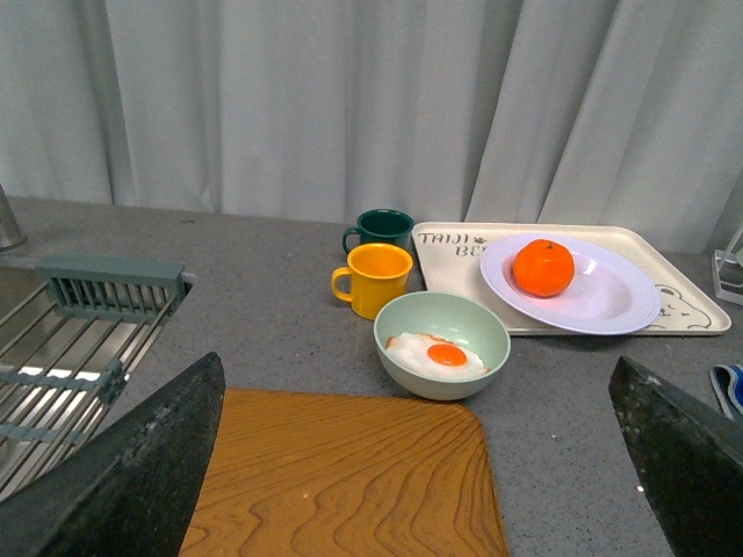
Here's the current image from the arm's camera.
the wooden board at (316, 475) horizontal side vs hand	Left.
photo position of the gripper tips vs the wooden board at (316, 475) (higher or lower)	Higher.
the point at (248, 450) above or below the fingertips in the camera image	Below.
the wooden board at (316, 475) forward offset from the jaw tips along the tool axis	17 centimeters.
